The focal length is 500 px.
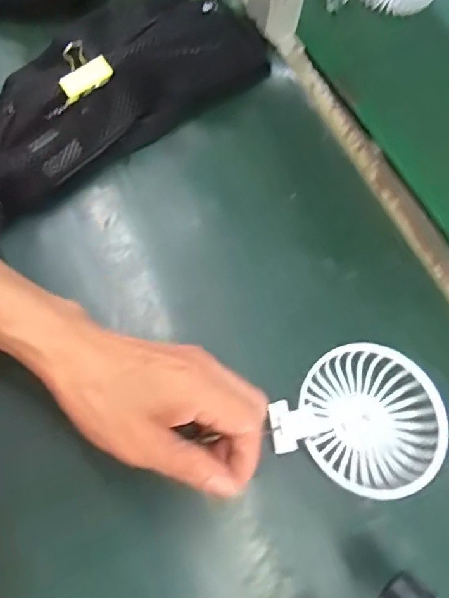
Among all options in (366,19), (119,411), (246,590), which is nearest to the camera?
(119,411)

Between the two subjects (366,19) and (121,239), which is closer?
(121,239)

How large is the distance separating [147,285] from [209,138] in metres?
0.147

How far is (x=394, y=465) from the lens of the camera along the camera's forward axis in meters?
0.365

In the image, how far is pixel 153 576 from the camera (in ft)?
1.137

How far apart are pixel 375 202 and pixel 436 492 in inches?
8.38

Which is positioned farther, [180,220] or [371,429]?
[180,220]

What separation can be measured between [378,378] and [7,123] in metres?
0.336

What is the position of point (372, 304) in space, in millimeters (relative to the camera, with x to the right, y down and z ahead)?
(111, -1, 406)

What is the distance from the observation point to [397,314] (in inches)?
15.93

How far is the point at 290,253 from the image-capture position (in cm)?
41.1

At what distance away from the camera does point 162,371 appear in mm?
286

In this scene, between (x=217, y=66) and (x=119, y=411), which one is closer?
(x=119, y=411)

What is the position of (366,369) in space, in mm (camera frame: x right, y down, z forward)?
(95, 44, 370)

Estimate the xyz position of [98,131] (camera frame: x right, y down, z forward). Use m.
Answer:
(-0.108, -0.143, 0.400)

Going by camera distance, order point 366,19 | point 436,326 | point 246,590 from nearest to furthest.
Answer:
1. point 246,590
2. point 436,326
3. point 366,19

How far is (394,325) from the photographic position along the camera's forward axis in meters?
0.402

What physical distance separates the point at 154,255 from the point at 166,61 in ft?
0.558

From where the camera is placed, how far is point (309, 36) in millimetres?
486

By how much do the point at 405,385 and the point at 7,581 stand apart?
28.9 cm

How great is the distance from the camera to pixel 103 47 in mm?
373

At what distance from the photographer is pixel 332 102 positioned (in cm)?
46.3

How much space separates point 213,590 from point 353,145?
35.4 cm
